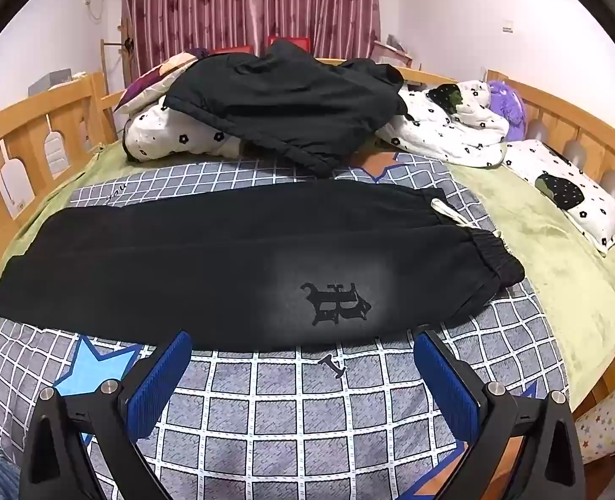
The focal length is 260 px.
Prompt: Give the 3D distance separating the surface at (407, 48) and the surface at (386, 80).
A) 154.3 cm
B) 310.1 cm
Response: A

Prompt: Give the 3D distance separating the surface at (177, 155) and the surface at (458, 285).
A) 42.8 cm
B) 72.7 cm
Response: B

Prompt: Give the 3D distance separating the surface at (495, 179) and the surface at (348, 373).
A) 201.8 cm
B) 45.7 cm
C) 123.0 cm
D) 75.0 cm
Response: D

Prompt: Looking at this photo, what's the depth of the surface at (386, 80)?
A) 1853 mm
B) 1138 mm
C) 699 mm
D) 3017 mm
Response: C

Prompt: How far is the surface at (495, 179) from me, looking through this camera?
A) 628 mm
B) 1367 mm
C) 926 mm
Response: A

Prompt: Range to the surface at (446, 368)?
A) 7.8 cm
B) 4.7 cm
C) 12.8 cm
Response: A

